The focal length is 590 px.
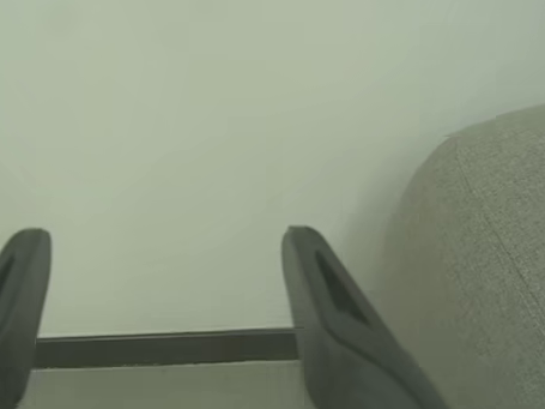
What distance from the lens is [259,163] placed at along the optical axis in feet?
1.710

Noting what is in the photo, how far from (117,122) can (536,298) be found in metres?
0.350

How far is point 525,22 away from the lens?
45.2 centimetres

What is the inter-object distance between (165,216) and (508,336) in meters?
0.340

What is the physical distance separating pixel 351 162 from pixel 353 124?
0.120 ft

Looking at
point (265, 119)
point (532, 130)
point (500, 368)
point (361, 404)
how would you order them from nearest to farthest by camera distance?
point (361, 404) → point (500, 368) → point (532, 130) → point (265, 119)

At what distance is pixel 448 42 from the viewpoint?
0.462 m

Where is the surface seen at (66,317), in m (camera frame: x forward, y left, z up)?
(0.633, 0.231, -0.126)

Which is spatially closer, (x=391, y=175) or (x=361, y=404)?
(x=361, y=404)

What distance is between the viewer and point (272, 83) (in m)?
0.480

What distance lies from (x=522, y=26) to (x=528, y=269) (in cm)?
22.2

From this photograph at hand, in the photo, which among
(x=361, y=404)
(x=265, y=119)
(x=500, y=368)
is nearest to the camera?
(x=361, y=404)

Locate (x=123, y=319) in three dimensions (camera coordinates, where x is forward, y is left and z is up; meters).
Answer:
(0.634, 0.164, -0.127)

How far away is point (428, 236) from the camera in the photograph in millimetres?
396

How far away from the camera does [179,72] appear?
0.476 metres

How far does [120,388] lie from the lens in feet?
2.115

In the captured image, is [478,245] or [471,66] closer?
[478,245]

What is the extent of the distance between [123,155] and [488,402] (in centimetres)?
35.5

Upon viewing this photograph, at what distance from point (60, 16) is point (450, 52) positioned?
300 mm

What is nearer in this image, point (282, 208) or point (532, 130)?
point (532, 130)

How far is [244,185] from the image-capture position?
535 millimetres

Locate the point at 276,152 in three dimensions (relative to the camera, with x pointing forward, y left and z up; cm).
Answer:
(51.6, -0.2, 4.5)

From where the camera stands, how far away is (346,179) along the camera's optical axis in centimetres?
52.8
